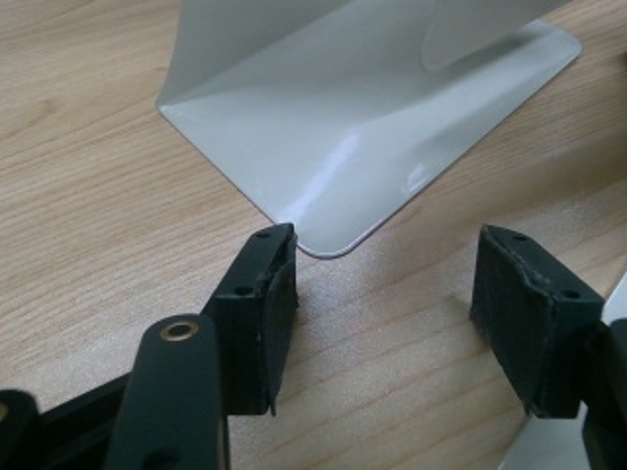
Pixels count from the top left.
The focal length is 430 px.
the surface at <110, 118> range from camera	15 centimetres
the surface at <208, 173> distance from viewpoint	13 centimetres
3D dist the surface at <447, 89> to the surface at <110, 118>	12 centimetres
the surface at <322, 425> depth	9 centimetres
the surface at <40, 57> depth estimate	17 centimetres
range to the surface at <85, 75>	16 centimetres
